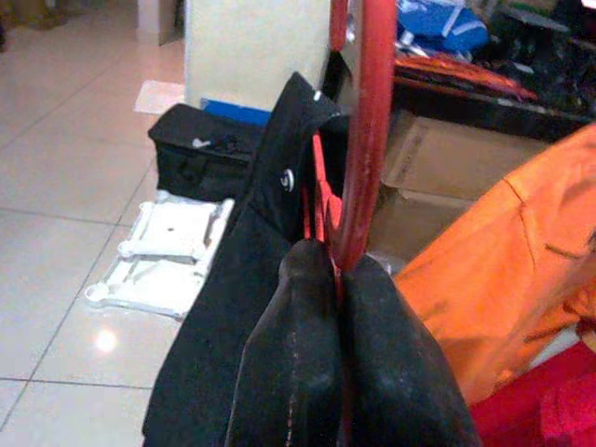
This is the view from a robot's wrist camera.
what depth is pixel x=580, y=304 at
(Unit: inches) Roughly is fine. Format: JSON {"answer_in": 22}
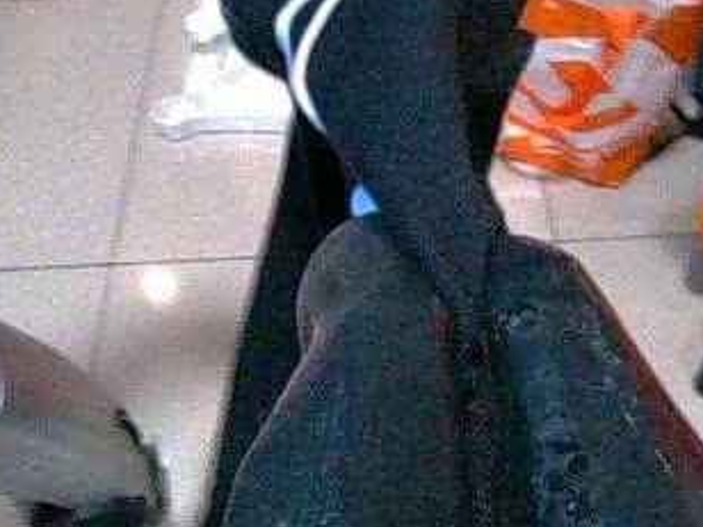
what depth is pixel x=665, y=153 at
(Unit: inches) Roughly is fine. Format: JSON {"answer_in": 43}
